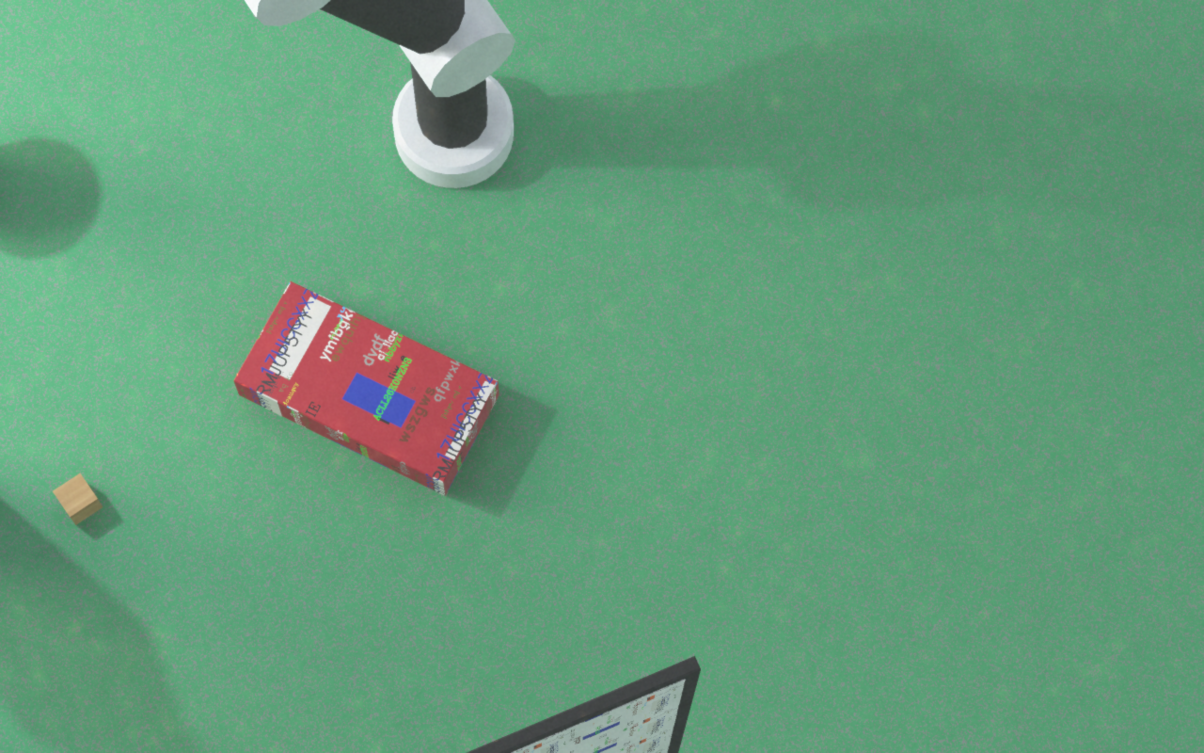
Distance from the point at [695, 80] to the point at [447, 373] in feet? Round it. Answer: 1 foot.
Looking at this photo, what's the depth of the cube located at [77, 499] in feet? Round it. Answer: 6 feet.
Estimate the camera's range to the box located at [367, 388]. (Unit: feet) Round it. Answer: 6 feet.
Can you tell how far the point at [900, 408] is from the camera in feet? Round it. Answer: 6 feet.
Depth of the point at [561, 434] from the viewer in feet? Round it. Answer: 6 feet.
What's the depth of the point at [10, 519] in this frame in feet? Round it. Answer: 6 feet.
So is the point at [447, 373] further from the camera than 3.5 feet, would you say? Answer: Yes.
